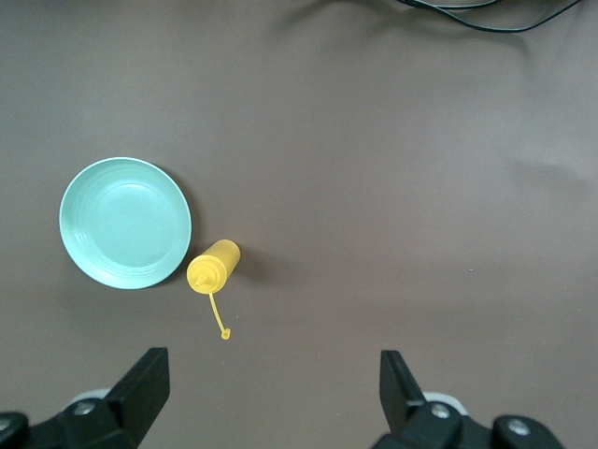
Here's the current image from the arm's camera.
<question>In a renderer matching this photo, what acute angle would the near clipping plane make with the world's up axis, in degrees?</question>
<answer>83</answer>
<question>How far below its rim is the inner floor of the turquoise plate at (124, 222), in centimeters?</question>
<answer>1.8</answer>
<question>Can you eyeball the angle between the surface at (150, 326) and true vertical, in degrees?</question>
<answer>90</answer>
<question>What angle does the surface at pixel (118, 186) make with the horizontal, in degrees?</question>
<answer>6</answer>
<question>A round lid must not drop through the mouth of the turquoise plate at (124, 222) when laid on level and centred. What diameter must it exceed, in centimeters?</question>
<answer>18.9</answer>
